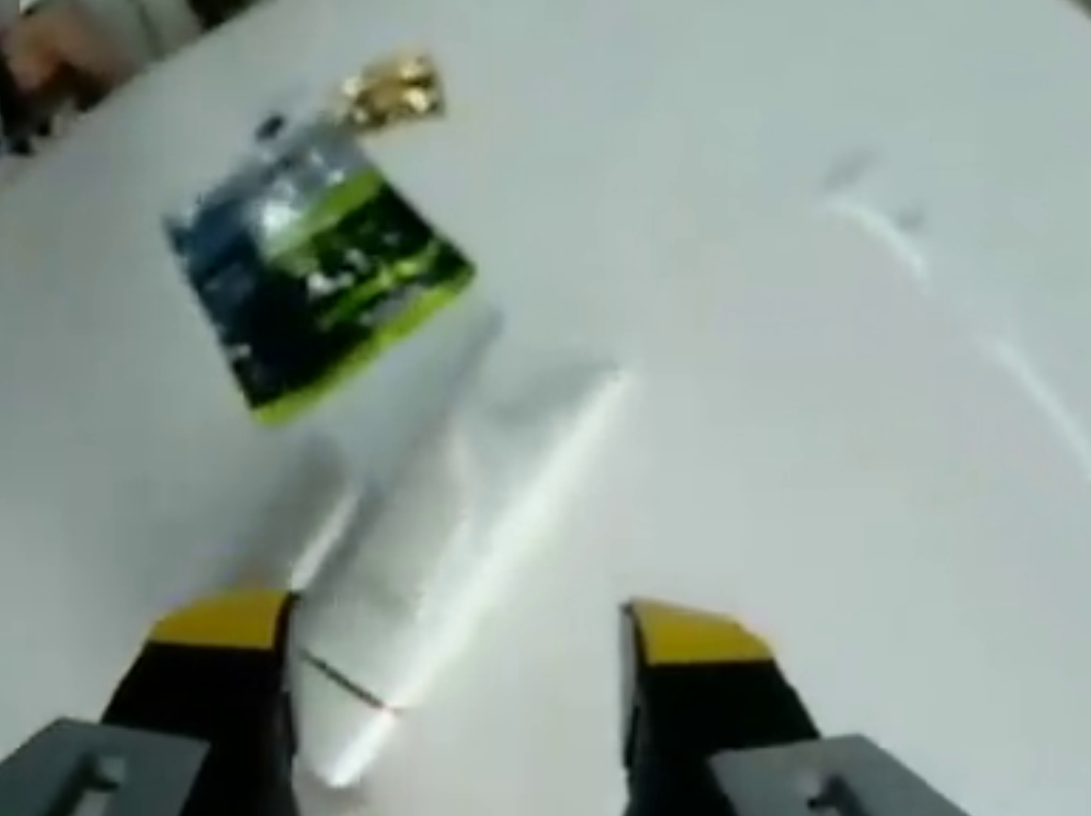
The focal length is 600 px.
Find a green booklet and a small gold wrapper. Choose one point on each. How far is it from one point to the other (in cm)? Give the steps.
Green booklet: at (318, 264), depth ~ 28.3 cm
Small gold wrapper: at (395, 83), depth ~ 35.3 cm
Gap in the image plane ~ 12.4 cm
Depth gap = 35.3 - 28.3 = 7.0 cm
Total distance = sqrt(gap in the image plane**2 + depth gap**2) = sqrt(12.4**2 + 7.0**2) = 14.2 cm
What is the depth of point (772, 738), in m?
0.06
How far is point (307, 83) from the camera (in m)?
0.38
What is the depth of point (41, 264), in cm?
33.9
